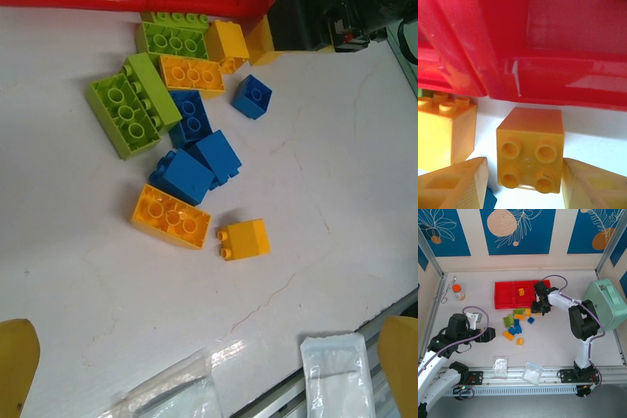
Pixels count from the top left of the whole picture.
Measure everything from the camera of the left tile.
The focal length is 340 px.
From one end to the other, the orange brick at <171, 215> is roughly 6 cm.
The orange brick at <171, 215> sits 28 cm from the camera.
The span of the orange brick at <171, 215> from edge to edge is 3 cm.
